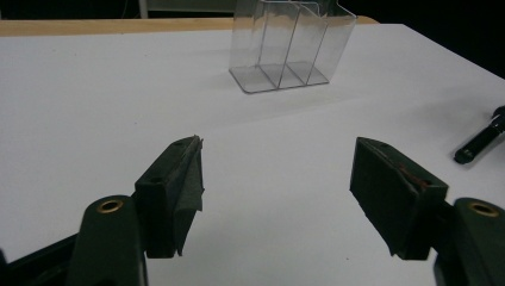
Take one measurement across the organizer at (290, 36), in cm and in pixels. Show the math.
True size: about 13.3 cm
Edges: (231, 46), (344, 46)
Size in the image = 344 - 231 = 113 px
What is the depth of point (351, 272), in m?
0.175
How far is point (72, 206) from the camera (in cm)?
17.3
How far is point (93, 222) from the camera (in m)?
0.060
